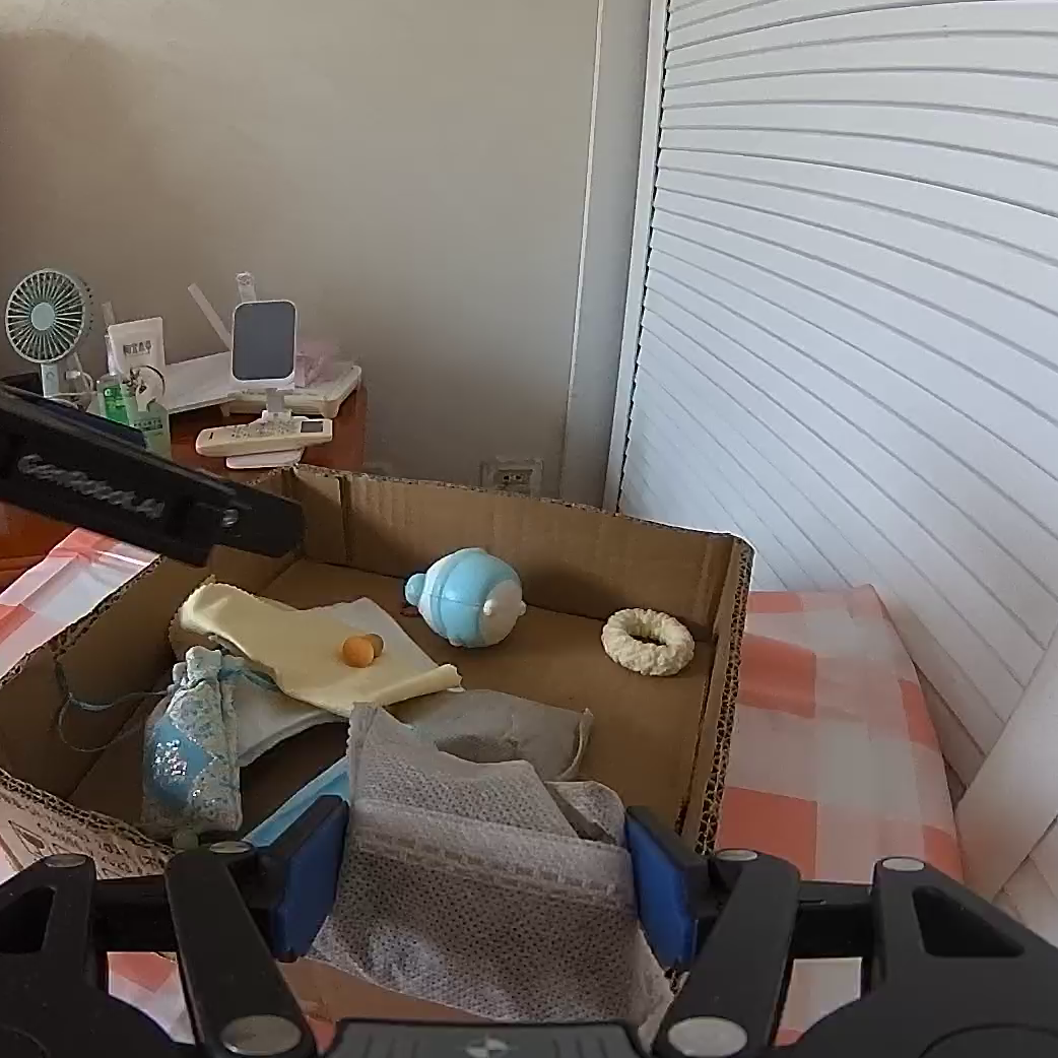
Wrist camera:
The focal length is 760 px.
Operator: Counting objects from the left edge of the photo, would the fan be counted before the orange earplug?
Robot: yes
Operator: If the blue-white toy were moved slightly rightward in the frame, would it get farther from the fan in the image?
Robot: yes
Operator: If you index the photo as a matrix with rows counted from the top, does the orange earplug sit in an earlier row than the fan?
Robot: no
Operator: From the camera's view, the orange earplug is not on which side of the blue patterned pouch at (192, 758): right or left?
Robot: left
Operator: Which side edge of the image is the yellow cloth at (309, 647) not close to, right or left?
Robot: right
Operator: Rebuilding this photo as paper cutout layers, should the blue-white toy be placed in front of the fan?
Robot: yes
